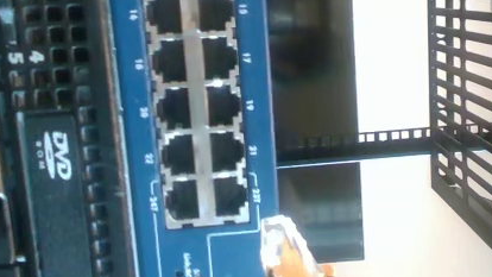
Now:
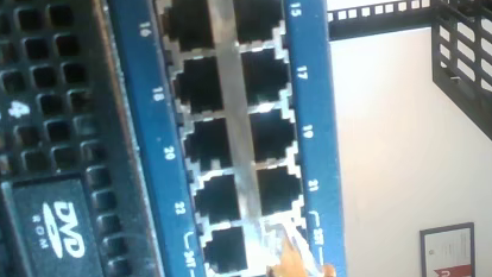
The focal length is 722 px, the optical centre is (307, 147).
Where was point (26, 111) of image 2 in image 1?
[42, 58]
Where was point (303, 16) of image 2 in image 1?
[249, 14]
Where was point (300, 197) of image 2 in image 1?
[242, 160]
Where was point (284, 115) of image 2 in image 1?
[232, 91]
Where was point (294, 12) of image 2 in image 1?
[241, 11]
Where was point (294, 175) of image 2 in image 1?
[238, 140]
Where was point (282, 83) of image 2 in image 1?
[231, 65]
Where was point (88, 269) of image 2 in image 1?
[72, 191]
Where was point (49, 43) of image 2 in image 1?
[63, 10]
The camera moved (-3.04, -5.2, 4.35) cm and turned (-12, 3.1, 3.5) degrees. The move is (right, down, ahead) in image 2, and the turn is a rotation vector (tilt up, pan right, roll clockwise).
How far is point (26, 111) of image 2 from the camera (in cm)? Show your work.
Match in image 1: (42, 58)
Lens distortion: small
With the camera's turn undone = (42, 58) rotated by (12, -3.1, -3.5) degrees = (-28, -87)
Parallax in y = -87 - 111 = -198 px
Pixels from centre = -87 - 147 = -234 px
Depth = (focal length × move down - pixels from centre × move ahead) / parallax = (722 × (-5.2) - (-234) × 4.35) / (-198) = (-3754.4 - (-1017.9)) / (-198) = -2736.5 / (-198) = 13.8 cm
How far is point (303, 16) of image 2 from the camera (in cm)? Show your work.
Match in image 1: (249, 14)
Lens distortion: small
With the camera's turn undone = (249, 14) rotated by (12, -3.1, -3.5) degrees = (191, -147)
Parallax in y = -147 - 16 = -163 px
Pixels from centre = -147 - 147 = -294 px
Depth = (focal length × move down - pixels from centre × move ahead) / parallax = (722 × (-5.2) - (-294) × 4.35) / (-163) = (-3754.4 - (-1278.9)) / (-163) = -2475.5 / (-163) = 15.2 cm
